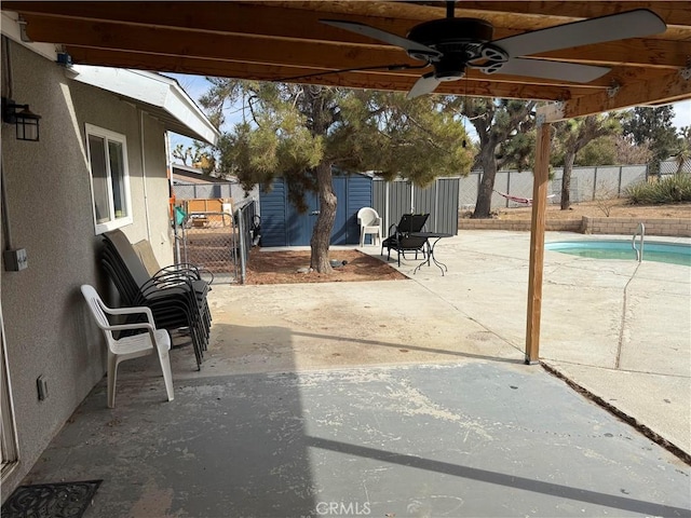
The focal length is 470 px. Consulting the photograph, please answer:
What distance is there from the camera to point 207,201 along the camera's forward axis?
1811 centimetres

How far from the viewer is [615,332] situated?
507cm

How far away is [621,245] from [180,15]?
12.7 meters

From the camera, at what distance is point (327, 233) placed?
8672mm

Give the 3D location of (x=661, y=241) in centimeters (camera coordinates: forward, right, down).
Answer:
(1222, 820, -46)

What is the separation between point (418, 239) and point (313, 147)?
286cm

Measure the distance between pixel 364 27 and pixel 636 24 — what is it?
1.09 metres

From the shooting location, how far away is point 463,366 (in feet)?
13.5

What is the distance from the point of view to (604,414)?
326 centimetres

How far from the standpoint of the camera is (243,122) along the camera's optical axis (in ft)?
23.3

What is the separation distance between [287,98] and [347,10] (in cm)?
520

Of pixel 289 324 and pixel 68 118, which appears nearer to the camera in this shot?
pixel 68 118

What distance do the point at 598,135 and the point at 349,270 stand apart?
11606 mm

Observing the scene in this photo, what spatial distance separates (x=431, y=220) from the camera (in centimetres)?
1345

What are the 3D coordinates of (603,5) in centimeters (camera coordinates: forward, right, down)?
(248, 135, -133)

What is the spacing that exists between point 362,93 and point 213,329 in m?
4.05

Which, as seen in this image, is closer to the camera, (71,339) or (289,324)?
(71,339)

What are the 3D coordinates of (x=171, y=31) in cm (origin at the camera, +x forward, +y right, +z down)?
(297, -110, -143)

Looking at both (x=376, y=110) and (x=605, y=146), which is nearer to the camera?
(x=376, y=110)

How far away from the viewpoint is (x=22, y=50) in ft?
9.14

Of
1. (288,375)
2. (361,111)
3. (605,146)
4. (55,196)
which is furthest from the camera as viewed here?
(605,146)

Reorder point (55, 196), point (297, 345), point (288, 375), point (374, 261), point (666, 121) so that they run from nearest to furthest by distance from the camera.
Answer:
point (55, 196)
point (288, 375)
point (297, 345)
point (374, 261)
point (666, 121)

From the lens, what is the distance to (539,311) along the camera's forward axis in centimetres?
420
